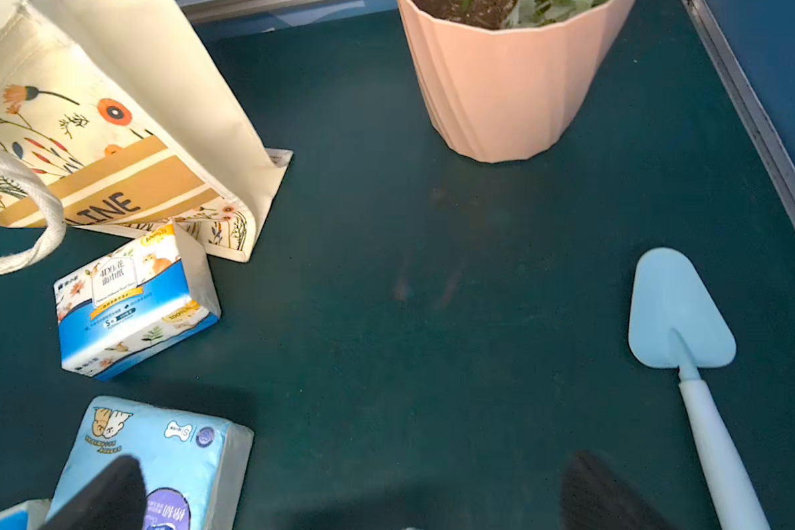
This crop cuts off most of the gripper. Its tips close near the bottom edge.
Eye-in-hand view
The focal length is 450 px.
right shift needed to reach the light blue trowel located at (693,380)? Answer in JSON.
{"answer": true}
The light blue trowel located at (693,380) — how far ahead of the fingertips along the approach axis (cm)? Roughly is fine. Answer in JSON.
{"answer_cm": 20}
